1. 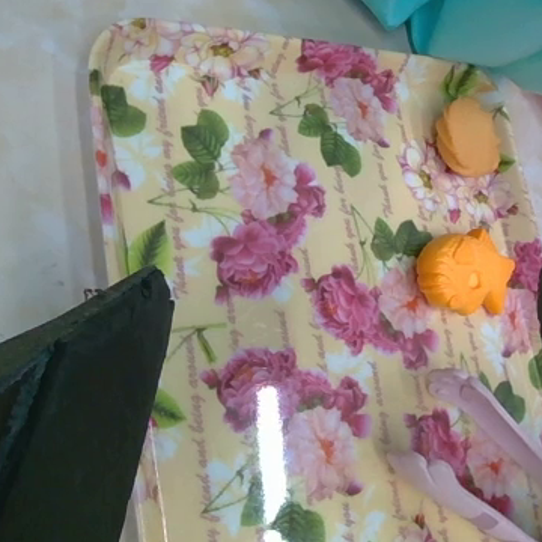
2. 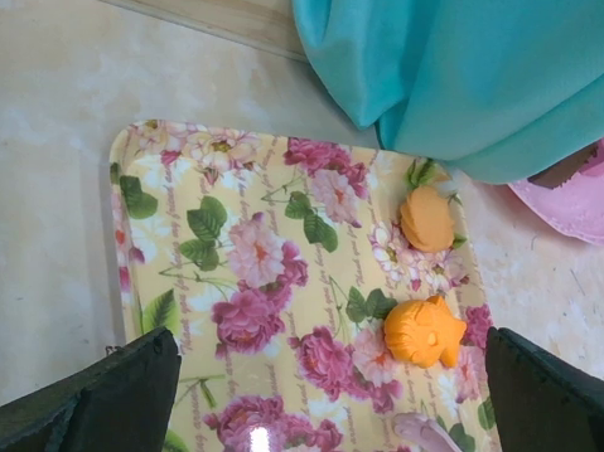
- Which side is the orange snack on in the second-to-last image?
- right
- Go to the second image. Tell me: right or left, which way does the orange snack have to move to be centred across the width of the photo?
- left
